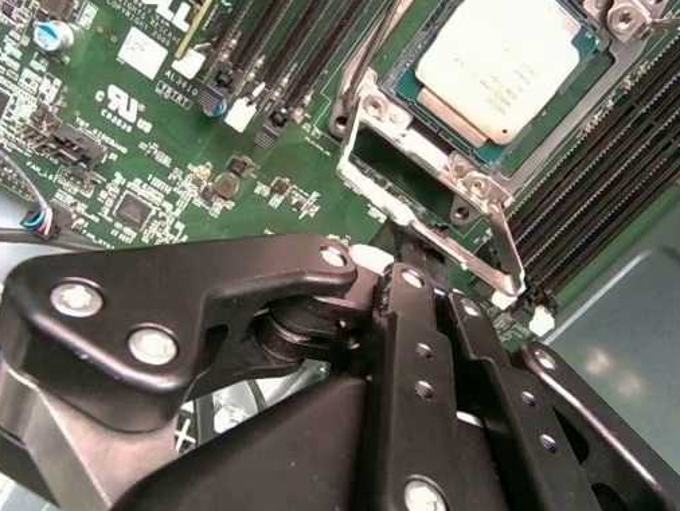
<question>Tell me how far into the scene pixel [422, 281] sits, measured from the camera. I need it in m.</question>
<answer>0.126</answer>
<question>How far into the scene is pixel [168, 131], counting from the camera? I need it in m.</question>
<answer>0.193</answer>
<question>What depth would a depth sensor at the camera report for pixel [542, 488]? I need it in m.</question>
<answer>0.071</answer>
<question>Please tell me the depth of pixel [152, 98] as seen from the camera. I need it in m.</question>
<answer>0.188</answer>
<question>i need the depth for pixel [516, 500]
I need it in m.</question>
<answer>0.074</answer>
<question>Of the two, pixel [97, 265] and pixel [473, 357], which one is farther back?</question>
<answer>pixel [473, 357]</answer>
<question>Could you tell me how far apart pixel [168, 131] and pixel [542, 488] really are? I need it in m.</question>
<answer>0.169</answer>
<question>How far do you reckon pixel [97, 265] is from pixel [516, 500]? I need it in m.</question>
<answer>0.070</answer>
